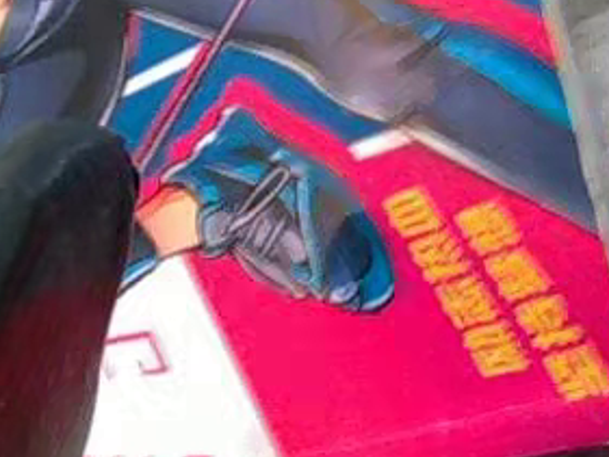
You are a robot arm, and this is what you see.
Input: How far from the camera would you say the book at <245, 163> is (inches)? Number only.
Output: 5
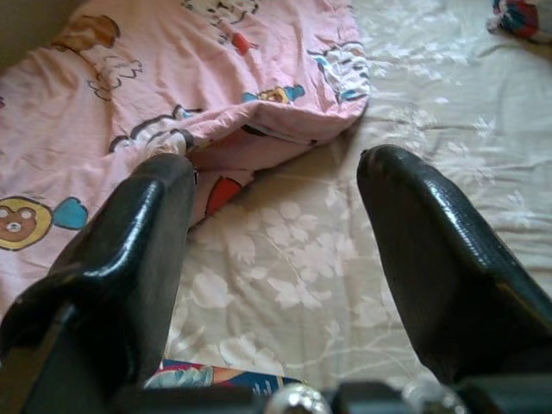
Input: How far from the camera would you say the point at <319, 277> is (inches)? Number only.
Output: 16
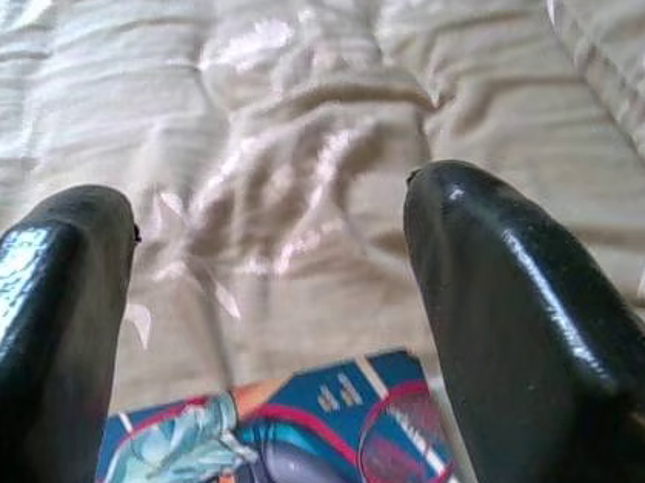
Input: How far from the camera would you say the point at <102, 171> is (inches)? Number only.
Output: 16
